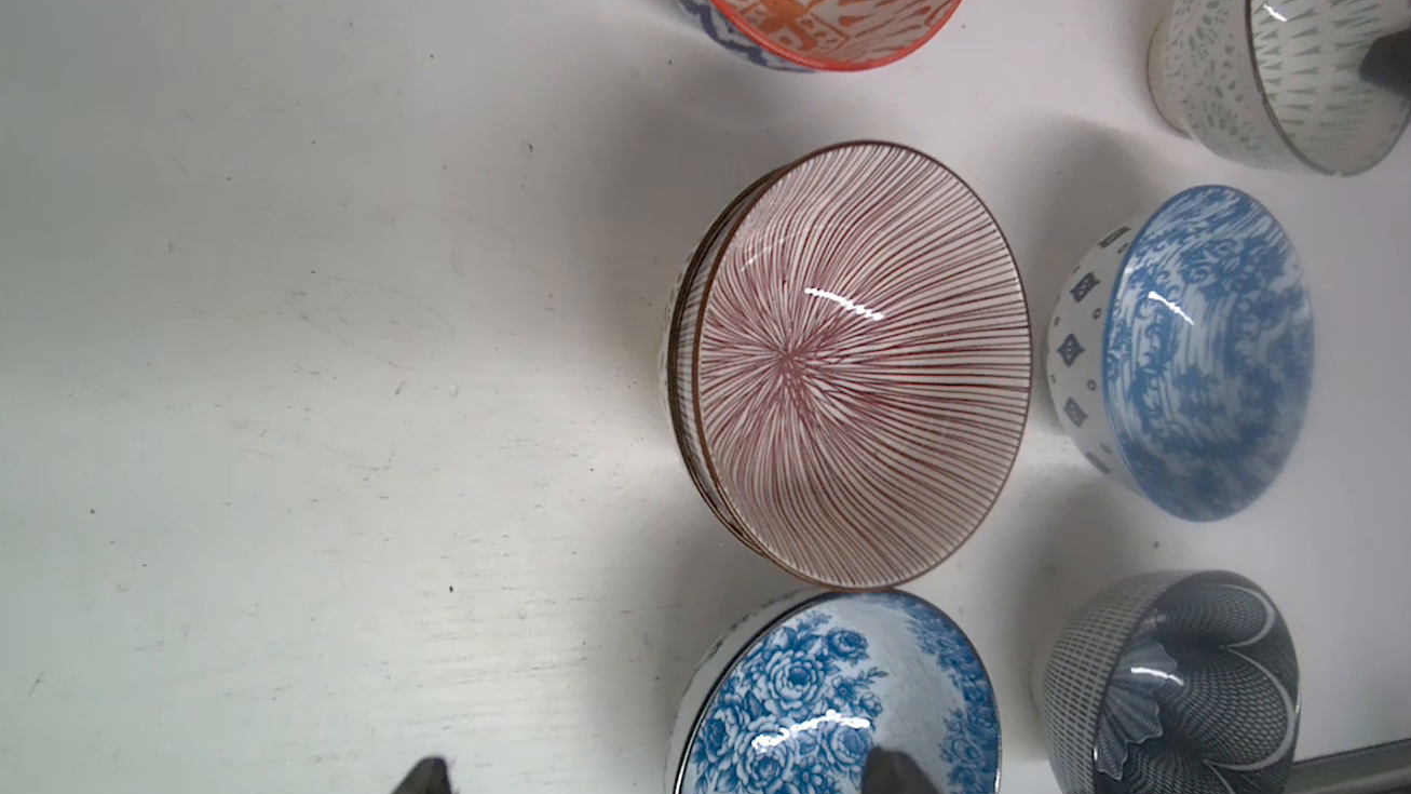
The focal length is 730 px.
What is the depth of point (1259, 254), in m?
0.290
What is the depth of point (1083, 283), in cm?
27.1
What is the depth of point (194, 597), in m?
0.207
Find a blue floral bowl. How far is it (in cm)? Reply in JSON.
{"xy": [1182, 328], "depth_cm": 32.0}
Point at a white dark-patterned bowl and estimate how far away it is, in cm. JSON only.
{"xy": [1168, 680], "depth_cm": 32.3}
